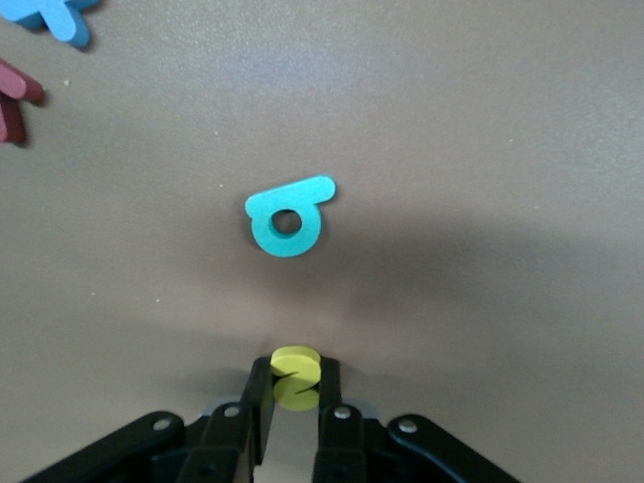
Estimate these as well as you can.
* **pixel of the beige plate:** Not in frame.
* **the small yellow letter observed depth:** 15.1 cm.
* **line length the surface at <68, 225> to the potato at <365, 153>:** No potato in this image.
